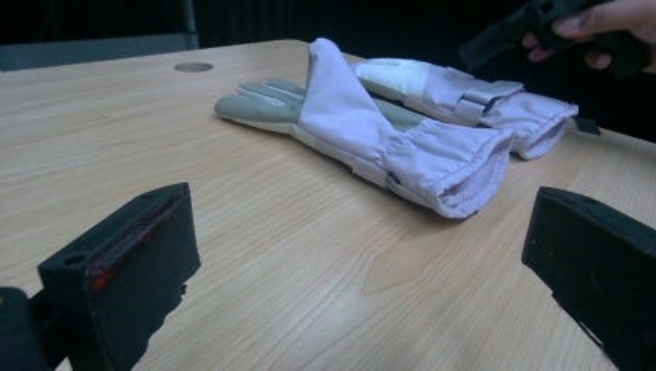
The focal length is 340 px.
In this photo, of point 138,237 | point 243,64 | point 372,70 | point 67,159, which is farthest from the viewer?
point 243,64

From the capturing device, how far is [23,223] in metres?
0.18

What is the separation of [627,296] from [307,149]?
0.775 ft

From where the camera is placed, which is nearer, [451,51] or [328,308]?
[328,308]

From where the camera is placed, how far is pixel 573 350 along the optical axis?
0.473 ft

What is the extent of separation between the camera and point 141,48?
1377 mm

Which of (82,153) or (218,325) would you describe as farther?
(82,153)

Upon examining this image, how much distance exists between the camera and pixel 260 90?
32.8 cm

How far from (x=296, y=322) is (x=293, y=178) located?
0.12 m

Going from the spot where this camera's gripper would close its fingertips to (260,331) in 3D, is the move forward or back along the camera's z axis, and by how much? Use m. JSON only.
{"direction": "forward", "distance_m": 0.026}

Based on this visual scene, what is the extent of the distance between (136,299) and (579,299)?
0.09m

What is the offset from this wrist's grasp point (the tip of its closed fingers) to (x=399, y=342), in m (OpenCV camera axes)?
(0.021, 0.059, 0.027)

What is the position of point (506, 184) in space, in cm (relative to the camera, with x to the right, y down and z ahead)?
(13.7, -0.1, 25.6)

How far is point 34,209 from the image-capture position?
0.19 metres

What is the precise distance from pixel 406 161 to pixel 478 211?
0.207ft

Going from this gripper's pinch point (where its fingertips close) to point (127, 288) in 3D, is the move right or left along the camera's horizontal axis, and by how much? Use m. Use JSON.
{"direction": "left", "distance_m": 0.049}

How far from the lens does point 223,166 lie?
0.25 meters

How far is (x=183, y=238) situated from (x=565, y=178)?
0.30 m

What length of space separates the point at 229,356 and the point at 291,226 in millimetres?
81

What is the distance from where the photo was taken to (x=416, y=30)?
0.54 m

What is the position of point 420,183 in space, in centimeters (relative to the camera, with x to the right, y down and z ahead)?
(5.4, -0.2, 19.9)

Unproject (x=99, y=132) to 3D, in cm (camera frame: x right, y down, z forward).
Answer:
(-18.9, -4.5, 27.6)

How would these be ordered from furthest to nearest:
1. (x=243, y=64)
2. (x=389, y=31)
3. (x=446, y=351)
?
(x=389, y=31), (x=243, y=64), (x=446, y=351)

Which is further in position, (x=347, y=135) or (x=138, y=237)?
(x=347, y=135)

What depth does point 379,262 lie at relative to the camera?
0.18 m

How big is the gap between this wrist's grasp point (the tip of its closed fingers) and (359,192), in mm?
120

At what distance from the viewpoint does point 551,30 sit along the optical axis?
285mm
